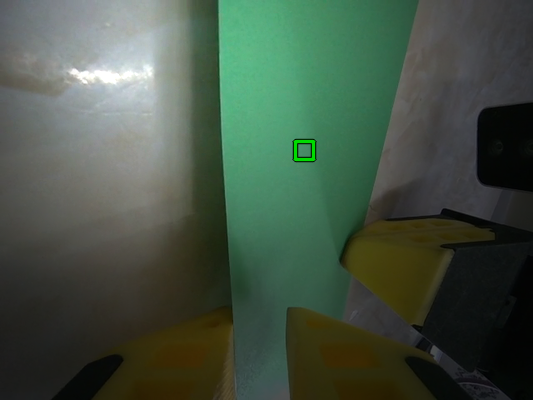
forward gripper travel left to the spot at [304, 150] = 3.0 centimeters
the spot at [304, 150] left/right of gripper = Right
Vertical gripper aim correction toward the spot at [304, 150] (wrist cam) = Up
